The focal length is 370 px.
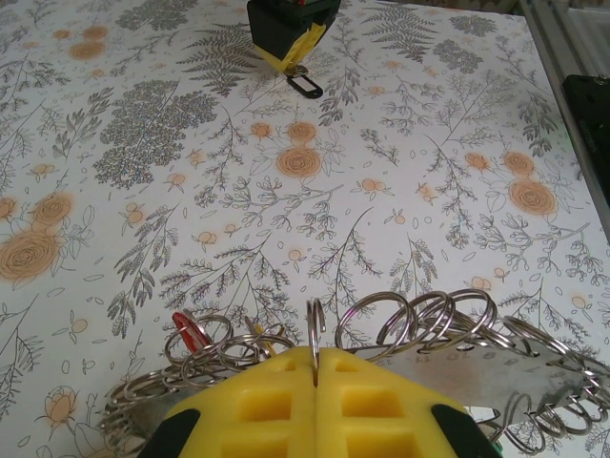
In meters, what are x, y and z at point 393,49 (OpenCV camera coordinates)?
(0.104, -0.220, 0.451)

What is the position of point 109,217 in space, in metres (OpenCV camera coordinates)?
(-0.156, -0.010, 0.290)

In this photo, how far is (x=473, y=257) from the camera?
27.7 cm

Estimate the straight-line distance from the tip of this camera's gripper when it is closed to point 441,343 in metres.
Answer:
0.053

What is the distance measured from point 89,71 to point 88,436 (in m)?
0.373

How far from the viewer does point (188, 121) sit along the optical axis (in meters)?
0.360

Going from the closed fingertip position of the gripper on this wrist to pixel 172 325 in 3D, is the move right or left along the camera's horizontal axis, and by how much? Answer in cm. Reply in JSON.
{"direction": "left", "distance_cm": 8.9}

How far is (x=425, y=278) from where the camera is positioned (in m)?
0.266

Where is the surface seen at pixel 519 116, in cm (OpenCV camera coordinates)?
(21.8, -11.6, 37.9)

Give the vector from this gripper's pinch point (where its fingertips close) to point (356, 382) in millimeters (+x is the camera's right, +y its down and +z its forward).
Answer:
(8, -4, -21)

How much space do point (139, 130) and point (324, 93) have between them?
7.44 inches

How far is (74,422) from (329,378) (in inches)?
8.03

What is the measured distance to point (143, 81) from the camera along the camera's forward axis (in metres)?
0.397

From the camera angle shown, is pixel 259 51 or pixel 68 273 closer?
pixel 68 273

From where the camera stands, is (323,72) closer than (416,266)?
No

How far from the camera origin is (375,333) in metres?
0.241

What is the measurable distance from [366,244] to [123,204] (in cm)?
19.6

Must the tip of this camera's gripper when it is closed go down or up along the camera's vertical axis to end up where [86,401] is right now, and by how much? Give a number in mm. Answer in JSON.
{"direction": "down", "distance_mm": 65}

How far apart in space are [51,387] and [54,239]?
112mm

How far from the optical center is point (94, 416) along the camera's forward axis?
20.7cm

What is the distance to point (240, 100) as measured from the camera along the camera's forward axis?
382 millimetres

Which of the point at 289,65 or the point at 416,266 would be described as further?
the point at 289,65

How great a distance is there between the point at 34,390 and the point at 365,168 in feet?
0.922

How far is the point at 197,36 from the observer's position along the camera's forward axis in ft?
1.491

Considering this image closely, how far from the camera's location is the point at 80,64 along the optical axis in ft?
1.356

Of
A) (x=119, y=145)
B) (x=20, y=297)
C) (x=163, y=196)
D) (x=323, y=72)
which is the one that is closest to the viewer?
(x=20, y=297)

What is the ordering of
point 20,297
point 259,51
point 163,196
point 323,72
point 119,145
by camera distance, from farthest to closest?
point 323,72, point 259,51, point 119,145, point 163,196, point 20,297
